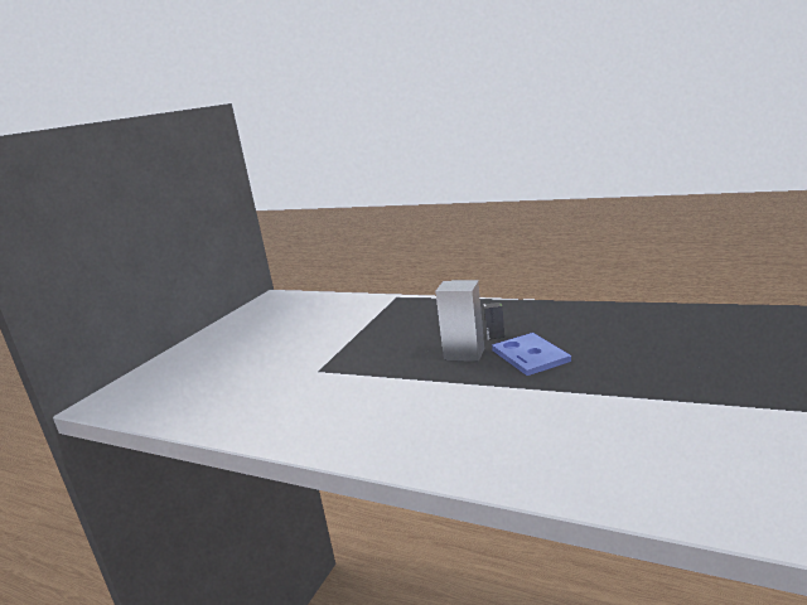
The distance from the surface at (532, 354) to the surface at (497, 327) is 9.2cm.
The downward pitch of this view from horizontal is 21 degrees.
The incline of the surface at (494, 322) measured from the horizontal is 90 degrees.
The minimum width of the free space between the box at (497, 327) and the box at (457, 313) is 3.1cm.
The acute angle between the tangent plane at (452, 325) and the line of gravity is 0 degrees.
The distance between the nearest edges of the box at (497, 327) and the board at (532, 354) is 2.7cm.
